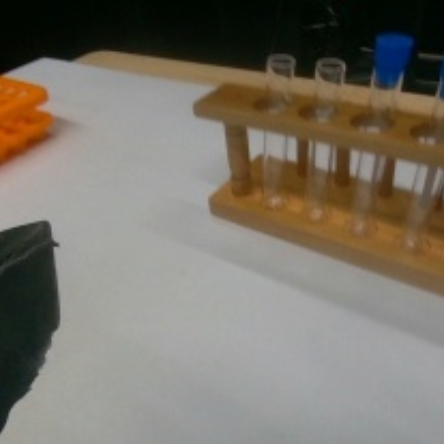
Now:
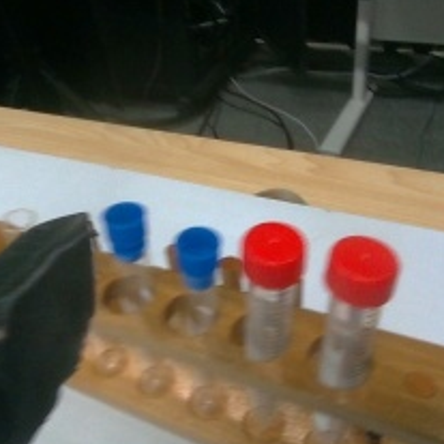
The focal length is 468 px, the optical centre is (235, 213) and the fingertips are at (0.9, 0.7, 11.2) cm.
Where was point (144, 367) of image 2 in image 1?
[346, 219]
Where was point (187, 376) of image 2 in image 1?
[389, 225]
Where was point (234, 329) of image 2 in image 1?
out of view
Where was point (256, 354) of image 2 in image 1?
out of view
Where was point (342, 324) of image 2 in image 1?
out of view
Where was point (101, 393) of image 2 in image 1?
[309, 234]
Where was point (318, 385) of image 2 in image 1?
out of view
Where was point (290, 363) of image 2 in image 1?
out of view
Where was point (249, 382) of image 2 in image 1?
out of view
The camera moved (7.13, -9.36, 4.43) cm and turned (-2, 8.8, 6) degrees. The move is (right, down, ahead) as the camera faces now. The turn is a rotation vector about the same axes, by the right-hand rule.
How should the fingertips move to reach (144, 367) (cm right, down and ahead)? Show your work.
In image 1: (346, 219)
Lens distortion: small
With the camera's turn undone = (346, 219) rotated by (2, -8.8, -6) degrees = (272, 195)
Parallax in y = 195 - 367 = -172 px
Pixels from centre = 195 - 213 = -18 px
Depth = (focal length * move down - pixels from centre * move ahead) / parallax = (468 * (-9.36) - (-18) * 4.43) / (-172) = (-4380.48 - (-79.74)) / (-172) = -4300.74 / (-172) = 25.0 cm
Right of the camera = (x - centre x) * depth / focal length = (144 - 235) * 25.0 / 468 = -4.9 cm
Down from the camera = (y - centre y) * depth / focal length = (367 - 213) * 25.0 / 468 = 8.2 cm
From the fingertips = (right, down, depth) - fingertips = (-4.9, 8.2, 25.0) - (0.9, 0.7, 11.2) = (-5.8, 7.5, 13.8) cm
If I closed now, would that point be between the fingertips? no
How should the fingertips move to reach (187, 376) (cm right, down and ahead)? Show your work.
In image 1: (389, 225)
Lens distortion: small
With the camera's turn undone = (389, 225) rotated by (2, -8.8, -6) degrees = (312, 197)
Parallax in y = 197 - 376 = -179 px
Pixels from centre = 197 - 213 = -16 px
Depth = (focal length * move down - pixels from centre * move ahead) / parallax = (468 * (-9.36) - (-16) * 4.43) / (-179) = (-4380.48 - (-70.88)) / (-179) = -4309.6 / (-179) = 24.1 cm
Right of the camera = (x - centre x) * depth / focal length = (187 - 235) * 24.1 / 468 = -2.5 cm
Down from the camera = (y - centre y) * depth / focal length = (376 - 213) * 24.1 / 468 = 8.4 cm
From the fingertips = (right, down, depth) - fingertips = (-2.5, 8.4, 24.1) - (0.9, 0.7, 11.2) = (-3.4, 7.7, 12.9) cm
If I closed now, would that point be between the fingertips? no
